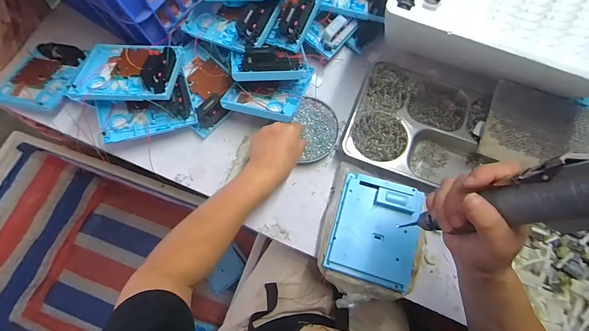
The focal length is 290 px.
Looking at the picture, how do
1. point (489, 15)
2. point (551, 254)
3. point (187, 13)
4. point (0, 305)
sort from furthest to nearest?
point (0, 305)
point (187, 13)
point (551, 254)
point (489, 15)

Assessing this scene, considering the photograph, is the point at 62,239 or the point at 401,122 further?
the point at 62,239

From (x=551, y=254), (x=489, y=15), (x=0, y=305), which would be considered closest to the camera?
(x=489, y=15)

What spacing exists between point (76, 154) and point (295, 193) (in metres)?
0.72

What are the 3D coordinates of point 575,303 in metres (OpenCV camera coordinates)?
(0.434, 0.212, 0.448)

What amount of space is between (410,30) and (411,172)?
0.817 feet

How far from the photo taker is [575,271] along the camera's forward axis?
0.45 meters

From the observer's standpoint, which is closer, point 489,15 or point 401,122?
point 489,15

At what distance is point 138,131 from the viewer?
527 mm

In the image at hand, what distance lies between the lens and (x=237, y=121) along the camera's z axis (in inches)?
22.34

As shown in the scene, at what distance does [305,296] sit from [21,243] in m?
1.06

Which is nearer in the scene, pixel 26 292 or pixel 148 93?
pixel 148 93

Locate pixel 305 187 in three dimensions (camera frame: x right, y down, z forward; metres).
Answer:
(0.021, 0.041, 0.538)

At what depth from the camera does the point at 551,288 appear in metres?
0.45

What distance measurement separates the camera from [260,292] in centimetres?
55.3

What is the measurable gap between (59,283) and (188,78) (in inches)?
42.86

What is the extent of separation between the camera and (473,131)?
1.756 ft

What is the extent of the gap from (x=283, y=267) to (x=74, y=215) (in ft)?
3.43

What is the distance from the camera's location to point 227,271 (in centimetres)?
108.1

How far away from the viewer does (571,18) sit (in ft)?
1.27

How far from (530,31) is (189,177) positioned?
57.4cm

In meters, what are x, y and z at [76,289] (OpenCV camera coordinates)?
(-0.861, 0.488, 1.145)

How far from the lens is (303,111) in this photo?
56.9 centimetres
